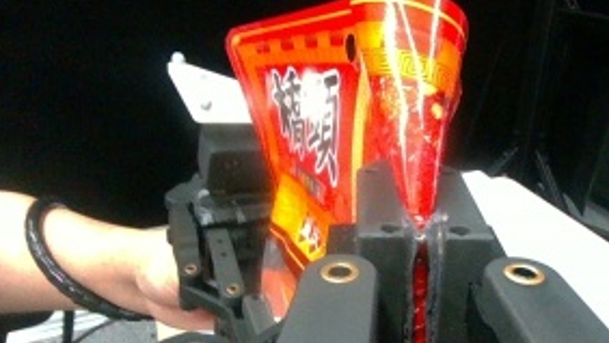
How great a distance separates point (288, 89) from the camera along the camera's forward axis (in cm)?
16.1

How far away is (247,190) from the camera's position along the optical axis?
254mm

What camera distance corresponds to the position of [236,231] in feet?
0.783

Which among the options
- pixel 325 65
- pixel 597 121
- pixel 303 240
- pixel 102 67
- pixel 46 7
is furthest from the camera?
pixel 597 121

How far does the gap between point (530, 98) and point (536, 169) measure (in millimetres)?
285

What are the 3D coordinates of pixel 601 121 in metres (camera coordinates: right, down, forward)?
(1.025, -0.172, 1.513)

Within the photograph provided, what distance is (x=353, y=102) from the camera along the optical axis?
0.390ft

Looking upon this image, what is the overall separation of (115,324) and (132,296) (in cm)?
122.6

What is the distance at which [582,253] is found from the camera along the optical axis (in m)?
0.571

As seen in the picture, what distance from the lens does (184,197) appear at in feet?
0.828

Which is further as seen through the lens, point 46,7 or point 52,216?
point 46,7

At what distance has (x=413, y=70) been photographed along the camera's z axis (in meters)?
0.098

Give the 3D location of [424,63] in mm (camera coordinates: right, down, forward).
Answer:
(26, -23, 98)

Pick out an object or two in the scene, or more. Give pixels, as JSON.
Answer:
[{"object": "thin crinkled film", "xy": [417, 124]}]

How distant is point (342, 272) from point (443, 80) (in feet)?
0.161

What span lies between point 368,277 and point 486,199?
68.6 centimetres

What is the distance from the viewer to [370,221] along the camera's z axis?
85 millimetres

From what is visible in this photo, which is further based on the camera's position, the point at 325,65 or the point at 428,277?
the point at 325,65
